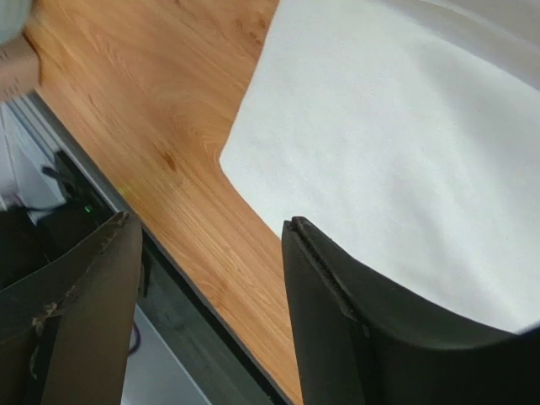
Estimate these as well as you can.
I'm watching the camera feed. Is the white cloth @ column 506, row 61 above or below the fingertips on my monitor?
Above.

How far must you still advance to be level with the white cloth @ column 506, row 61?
61 millimeters.

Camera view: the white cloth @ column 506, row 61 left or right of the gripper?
Right.

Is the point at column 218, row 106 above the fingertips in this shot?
Yes.

